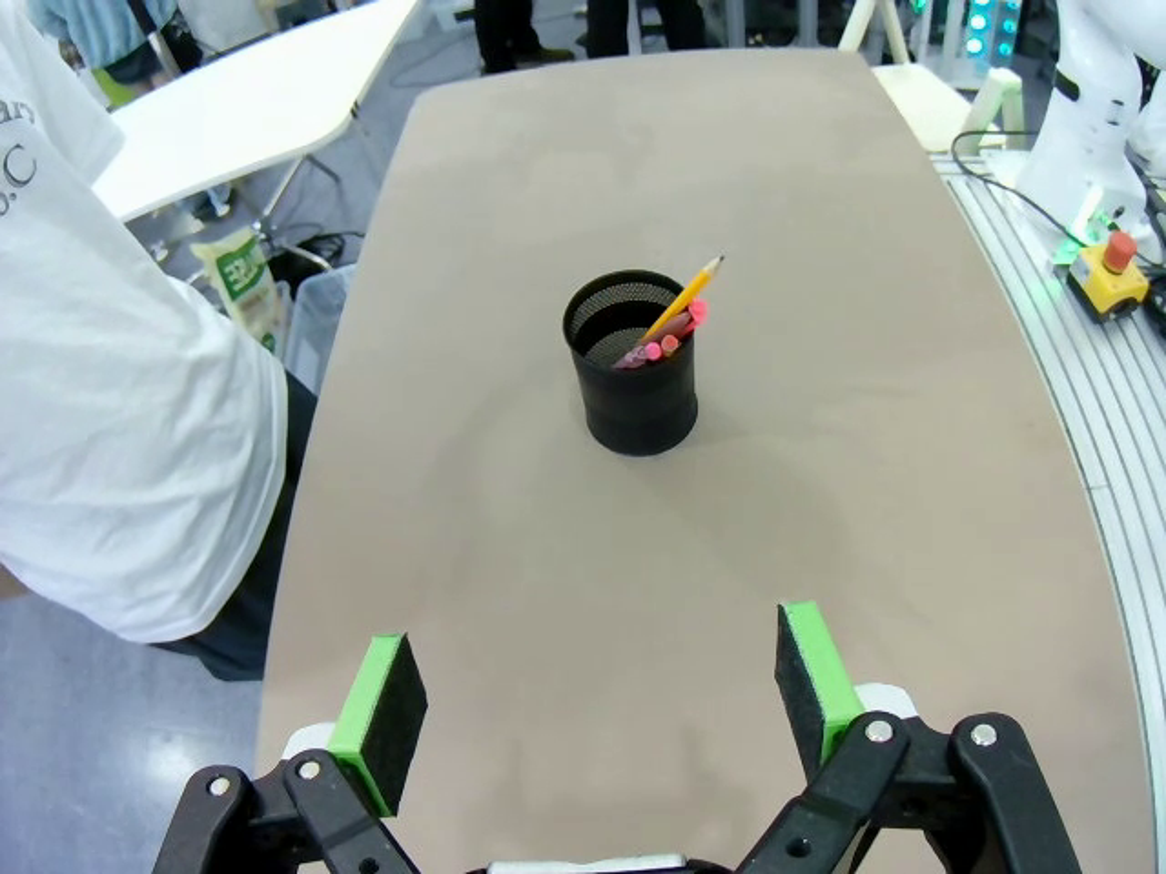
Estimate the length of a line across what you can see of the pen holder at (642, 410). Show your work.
Physical span ~ 12.5 cm
Edge pixels: (613, 273), (658, 451)
Span in the image = sqrt((658 - 613)**2 + (451 - 273)**2) = 184 px
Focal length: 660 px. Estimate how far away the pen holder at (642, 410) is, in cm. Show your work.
Distance from the camera = focal length * physical span / span in the image = 660 * 12.5 / 184 = 44.8 cm
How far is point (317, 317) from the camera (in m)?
1.82
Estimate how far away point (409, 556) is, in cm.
45.0
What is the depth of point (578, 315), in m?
0.41
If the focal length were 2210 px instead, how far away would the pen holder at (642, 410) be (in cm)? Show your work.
Distance from the camera = focal length * physical span / span in the image = 2210 * 12.5 / 184 = 150.1 cm
